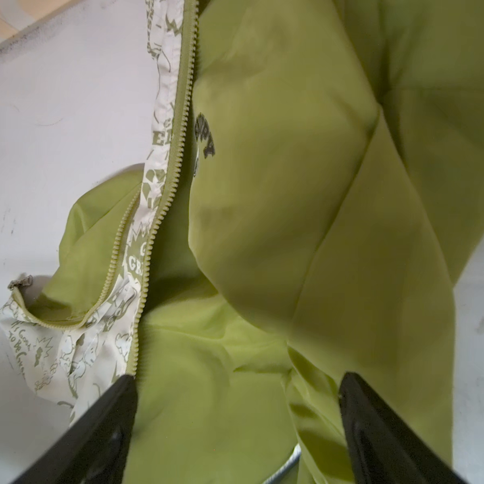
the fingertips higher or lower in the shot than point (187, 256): lower
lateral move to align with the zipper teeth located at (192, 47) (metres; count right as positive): -0.03
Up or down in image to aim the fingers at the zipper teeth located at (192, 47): up
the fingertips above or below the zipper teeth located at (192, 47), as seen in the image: below
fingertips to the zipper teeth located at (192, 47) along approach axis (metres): 0.16
